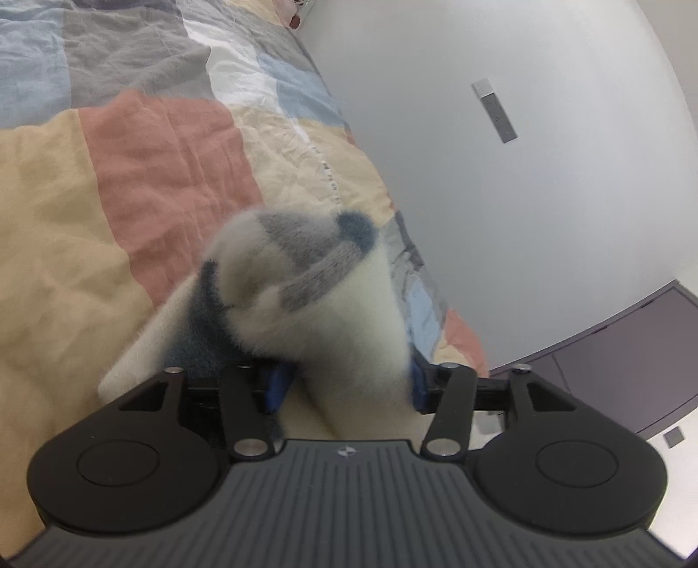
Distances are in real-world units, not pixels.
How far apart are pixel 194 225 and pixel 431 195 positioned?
5.037ft

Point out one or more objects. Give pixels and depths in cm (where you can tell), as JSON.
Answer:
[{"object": "socket strip", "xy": [495, 112], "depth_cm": 136.4}, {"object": "quilt", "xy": [131, 175], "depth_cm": 16.0}, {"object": "fluffy white sweater", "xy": [349, 332], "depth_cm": 10.3}, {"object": "pale wall", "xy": [523, 197], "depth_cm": 147.7}, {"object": "dark cabinet", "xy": [632, 363]}]

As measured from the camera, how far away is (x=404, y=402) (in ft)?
0.361

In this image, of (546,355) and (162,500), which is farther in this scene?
(546,355)

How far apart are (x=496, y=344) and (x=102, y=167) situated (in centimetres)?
200.2

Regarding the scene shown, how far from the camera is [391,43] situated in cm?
135.4

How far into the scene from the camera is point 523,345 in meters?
1.751

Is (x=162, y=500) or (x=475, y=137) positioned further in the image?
(x=475, y=137)

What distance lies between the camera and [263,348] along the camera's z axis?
0.101m

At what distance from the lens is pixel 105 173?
0.141m

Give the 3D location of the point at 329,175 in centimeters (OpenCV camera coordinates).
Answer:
(-3.1, -15.4, 48.9)

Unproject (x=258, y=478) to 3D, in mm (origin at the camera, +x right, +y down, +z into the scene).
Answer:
(-17, 38, 50)

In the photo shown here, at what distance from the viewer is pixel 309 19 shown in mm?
1384

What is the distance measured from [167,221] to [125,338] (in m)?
0.082

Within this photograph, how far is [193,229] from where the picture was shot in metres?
0.198

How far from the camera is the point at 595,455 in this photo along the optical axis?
0.046 m

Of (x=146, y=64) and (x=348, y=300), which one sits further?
(x=146, y=64)
